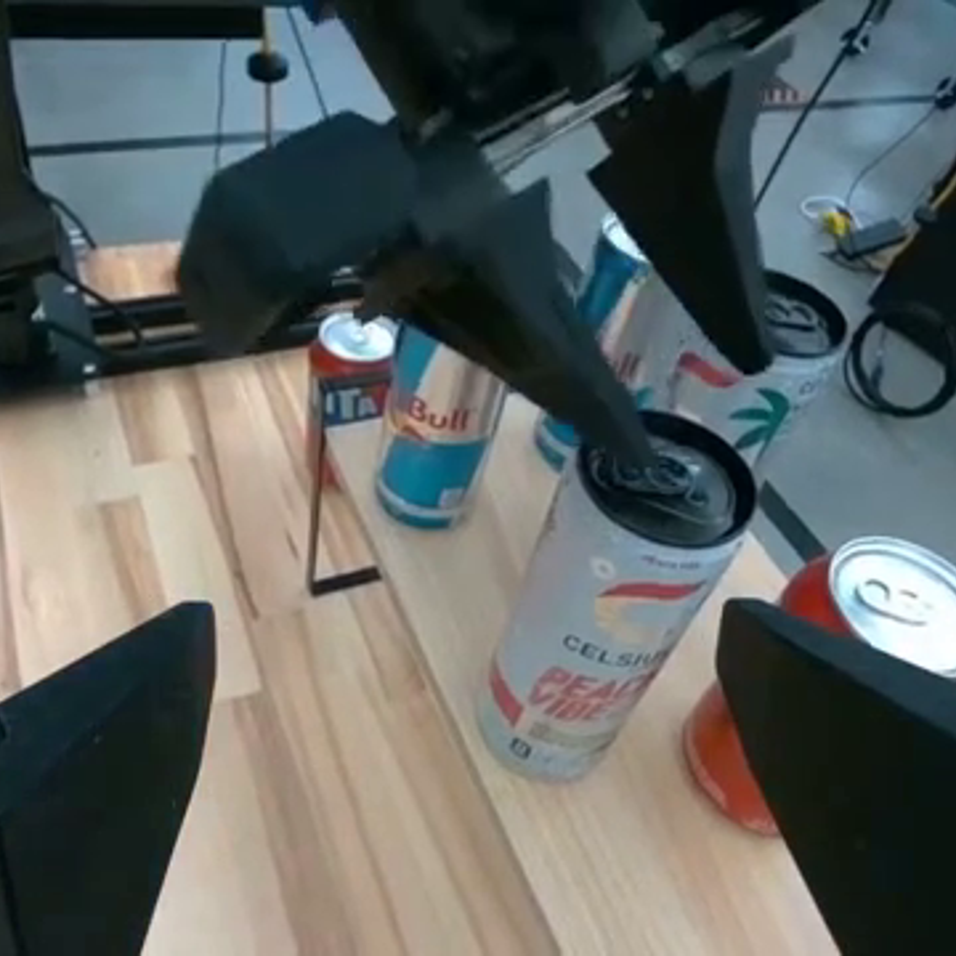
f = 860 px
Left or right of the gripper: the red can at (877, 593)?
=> Horizontally, the red can at (877, 593) is offset from the gripper to the right.
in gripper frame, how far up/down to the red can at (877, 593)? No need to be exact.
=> The up/down move of the end effector in its own frame that lines it up with the red can at (877, 593) is 7 cm down.
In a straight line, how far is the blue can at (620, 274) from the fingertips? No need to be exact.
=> Straight-line range from the fingertips to the blue can at (620, 274): 31 cm.
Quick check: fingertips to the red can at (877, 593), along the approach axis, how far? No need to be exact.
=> In the pointing direction, the distance still to close between the jaws and the red can at (877, 593) is 15 cm.
